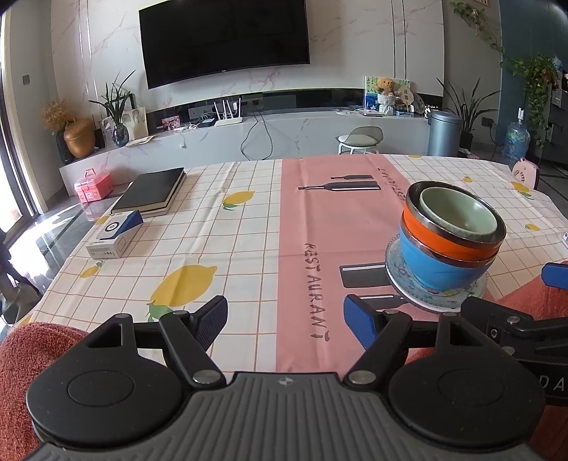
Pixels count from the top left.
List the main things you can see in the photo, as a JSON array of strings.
["table with a lemon-patterned cloth", "pink table runner", "stack of bowls", "plate", "black book", "blue-and-white box", "pink tissue box", "television", "potted plants", "teddy bear", "stool", "water bottle"]

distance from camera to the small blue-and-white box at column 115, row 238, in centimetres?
Roughly 38.7cm from the viewpoint.

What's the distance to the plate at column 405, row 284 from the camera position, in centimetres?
Around 27.8cm.

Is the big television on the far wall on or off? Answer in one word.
Off

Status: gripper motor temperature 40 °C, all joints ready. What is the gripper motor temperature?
The gripper motor temperature is 40 °C.

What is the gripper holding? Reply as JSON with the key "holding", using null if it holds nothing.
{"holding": null}

